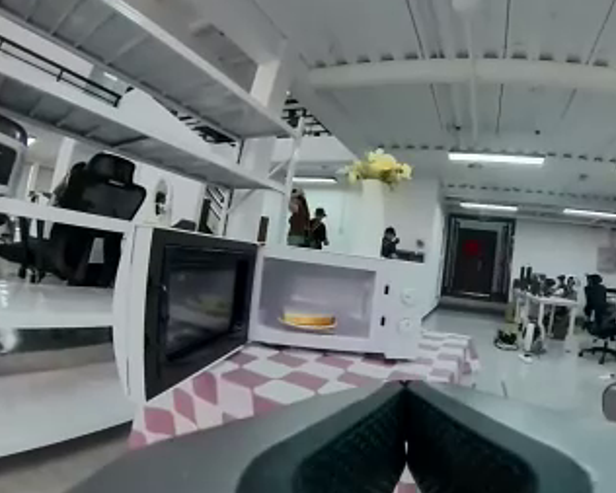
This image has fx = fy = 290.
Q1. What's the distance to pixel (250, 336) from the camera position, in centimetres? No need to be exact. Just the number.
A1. 72

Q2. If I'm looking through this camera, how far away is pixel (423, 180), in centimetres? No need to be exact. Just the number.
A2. 432

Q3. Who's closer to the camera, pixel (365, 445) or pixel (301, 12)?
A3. pixel (365, 445)

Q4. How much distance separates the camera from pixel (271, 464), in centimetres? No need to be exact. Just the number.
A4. 6

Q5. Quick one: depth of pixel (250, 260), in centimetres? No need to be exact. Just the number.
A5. 70

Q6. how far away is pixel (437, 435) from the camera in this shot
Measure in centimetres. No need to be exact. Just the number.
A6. 8

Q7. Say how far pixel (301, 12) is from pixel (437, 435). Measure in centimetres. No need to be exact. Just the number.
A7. 283

